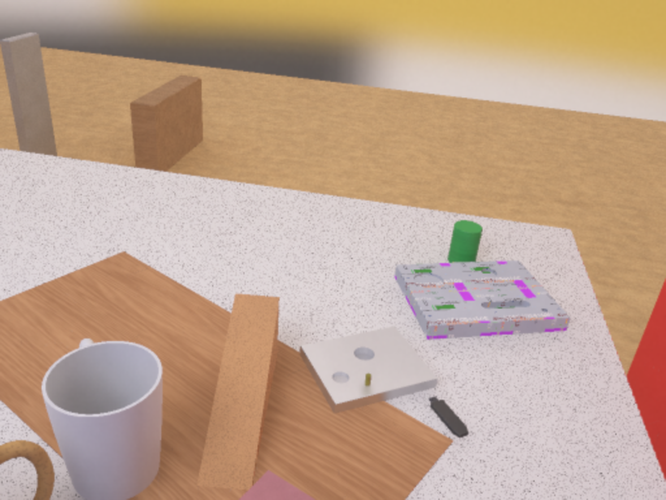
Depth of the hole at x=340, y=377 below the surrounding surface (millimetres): 4 millimeters
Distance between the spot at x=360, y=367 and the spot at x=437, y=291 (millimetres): 163 millimeters
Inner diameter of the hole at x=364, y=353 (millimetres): 20 millimeters
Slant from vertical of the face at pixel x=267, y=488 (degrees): 90 deg
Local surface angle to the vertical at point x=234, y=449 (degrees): 67 deg
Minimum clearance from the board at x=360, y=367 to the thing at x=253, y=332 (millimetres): 22 millimeters
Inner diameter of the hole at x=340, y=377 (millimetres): 16 millimeters
